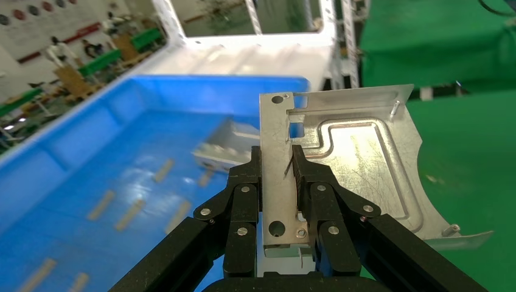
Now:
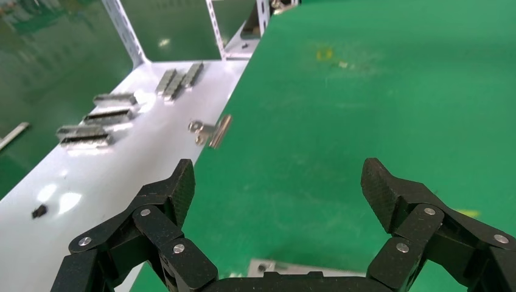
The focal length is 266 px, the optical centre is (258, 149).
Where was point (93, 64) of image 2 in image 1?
hidden
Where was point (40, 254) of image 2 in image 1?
out of view
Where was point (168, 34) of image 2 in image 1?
hidden
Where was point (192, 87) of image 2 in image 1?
hidden
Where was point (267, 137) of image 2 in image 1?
hidden
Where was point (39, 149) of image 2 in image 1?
hidden
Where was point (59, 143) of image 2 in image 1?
hidden
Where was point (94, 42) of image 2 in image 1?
hidden
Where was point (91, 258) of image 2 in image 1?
on the gripper
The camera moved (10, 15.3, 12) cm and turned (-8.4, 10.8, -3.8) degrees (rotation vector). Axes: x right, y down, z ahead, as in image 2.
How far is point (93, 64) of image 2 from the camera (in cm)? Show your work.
Match in image 1: hidden, so can't triangulate
Depth: about 258.7 cm
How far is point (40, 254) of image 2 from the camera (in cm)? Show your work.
Match in image 1: out of view, so can't triangulate
Depth: about 44.2 cm
